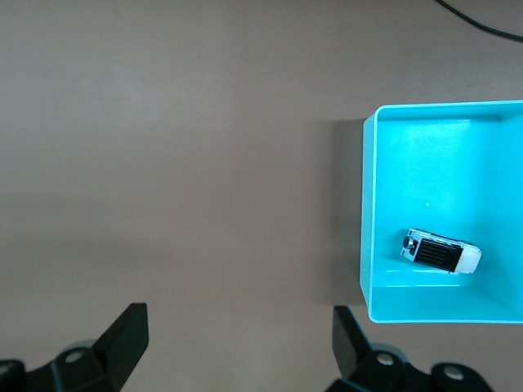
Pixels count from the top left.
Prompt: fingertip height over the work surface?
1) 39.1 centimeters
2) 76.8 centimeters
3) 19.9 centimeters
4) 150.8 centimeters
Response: 1

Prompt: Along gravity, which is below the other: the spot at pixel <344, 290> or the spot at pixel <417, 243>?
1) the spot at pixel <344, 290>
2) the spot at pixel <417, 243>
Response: 1

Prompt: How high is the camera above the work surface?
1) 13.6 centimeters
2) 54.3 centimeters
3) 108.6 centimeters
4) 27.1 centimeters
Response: 2

